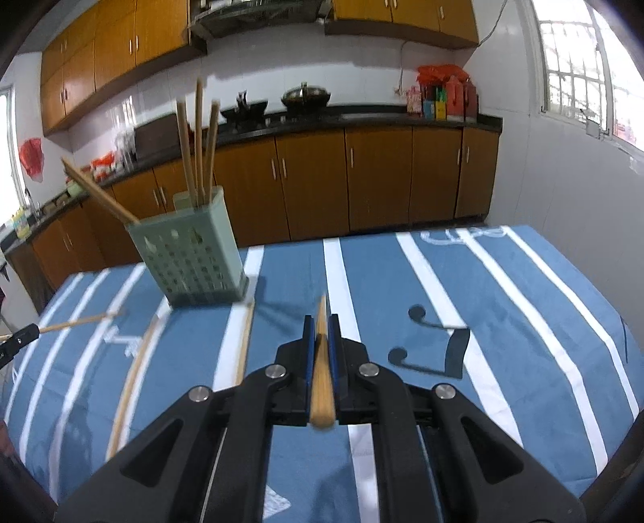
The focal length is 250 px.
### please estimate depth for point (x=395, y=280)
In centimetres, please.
Close to 33.7 cm.

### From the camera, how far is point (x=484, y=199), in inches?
Its depth is about 61.2 in.

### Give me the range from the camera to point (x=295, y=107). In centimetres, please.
The camera is 131.0 cm from point (x=295, y=107).

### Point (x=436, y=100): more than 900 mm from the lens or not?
yes

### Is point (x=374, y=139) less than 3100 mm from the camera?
yes

